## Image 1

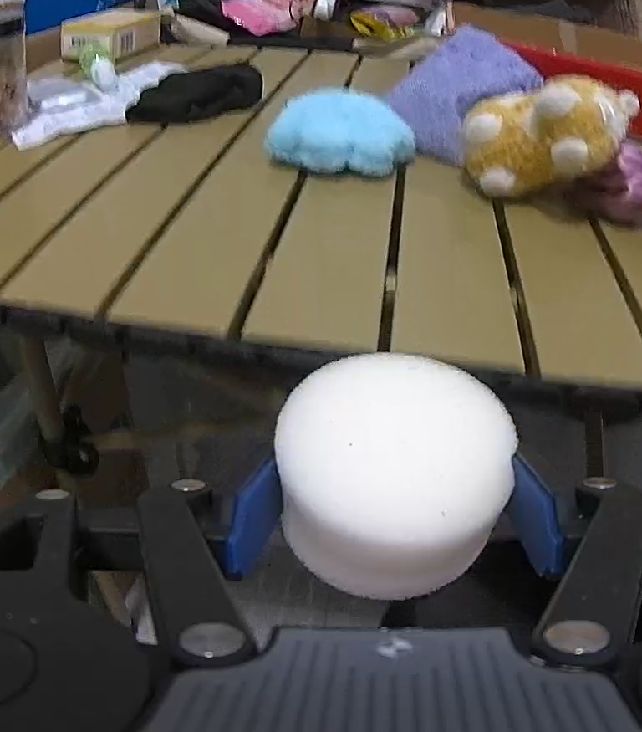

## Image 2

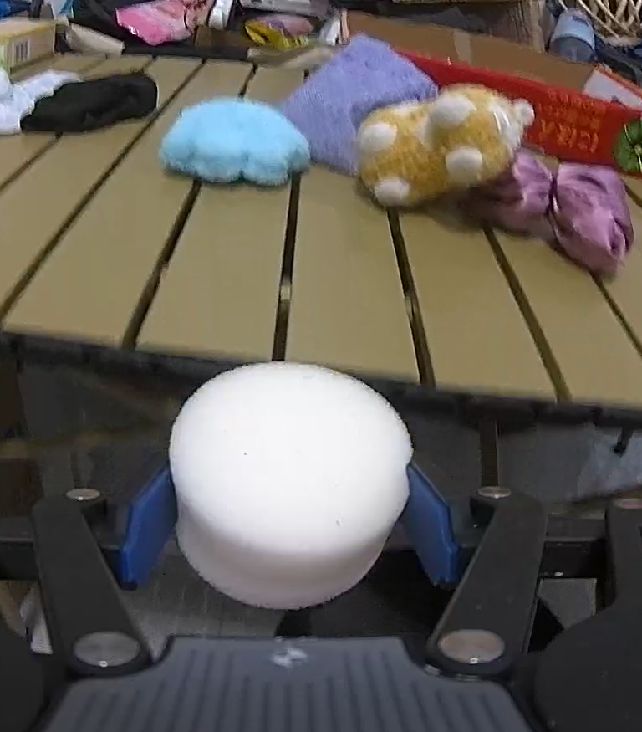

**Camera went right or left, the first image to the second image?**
Right

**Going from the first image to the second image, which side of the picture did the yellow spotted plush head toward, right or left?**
Left

